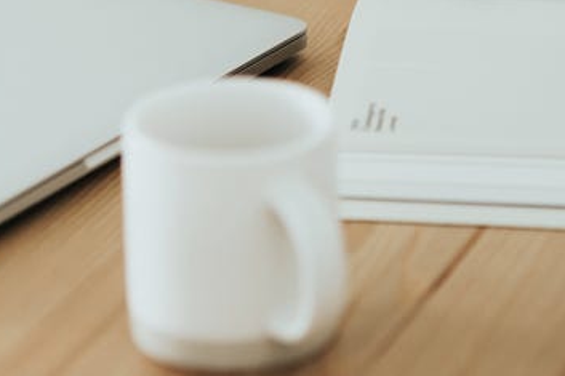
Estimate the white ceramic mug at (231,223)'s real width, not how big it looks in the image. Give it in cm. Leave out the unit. 7
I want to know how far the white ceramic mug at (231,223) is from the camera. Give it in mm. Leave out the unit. 901
